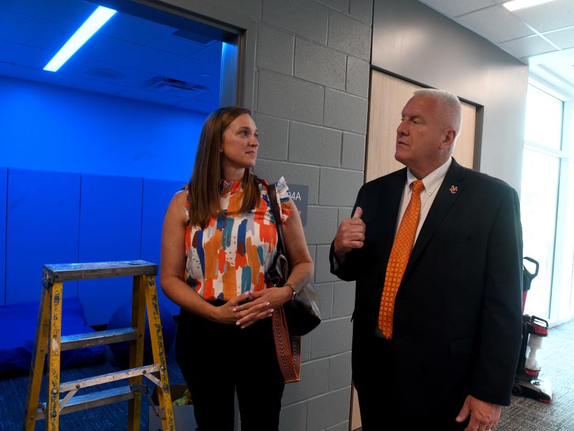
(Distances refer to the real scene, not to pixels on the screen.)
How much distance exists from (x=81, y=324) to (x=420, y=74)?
3.55m

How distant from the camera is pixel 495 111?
368cm

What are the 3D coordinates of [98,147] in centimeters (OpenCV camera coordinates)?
(-248, -90, 580)

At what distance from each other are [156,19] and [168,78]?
127 inches

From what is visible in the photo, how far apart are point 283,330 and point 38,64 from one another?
14.8 feet

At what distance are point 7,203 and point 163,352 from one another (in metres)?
3.67

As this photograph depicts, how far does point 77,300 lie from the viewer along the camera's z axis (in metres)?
4.57

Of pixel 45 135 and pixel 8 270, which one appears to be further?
pixel 45 135

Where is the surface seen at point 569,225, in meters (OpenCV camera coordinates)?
(3.80, 0.13, 5.96)

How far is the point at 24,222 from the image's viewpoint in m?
4.54

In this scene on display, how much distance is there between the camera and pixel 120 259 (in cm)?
504

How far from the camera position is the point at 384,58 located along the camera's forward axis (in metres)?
2.73

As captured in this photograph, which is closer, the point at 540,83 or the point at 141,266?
the point at 141,266

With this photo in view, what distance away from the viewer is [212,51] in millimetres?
4023

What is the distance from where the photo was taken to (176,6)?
71.5 inches

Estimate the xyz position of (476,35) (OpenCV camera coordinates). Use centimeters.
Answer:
(147, -139, 343)

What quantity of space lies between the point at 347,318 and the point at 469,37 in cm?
232

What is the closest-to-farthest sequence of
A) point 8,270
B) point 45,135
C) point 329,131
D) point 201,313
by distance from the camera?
point 201,313, point 329,131, point 8,270, point 45,135

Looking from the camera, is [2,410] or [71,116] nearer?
[2,410]

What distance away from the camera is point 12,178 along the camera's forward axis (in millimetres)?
4469

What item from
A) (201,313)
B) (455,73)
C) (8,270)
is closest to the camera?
(201,313)

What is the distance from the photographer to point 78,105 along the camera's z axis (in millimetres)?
5602

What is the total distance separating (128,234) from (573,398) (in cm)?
451
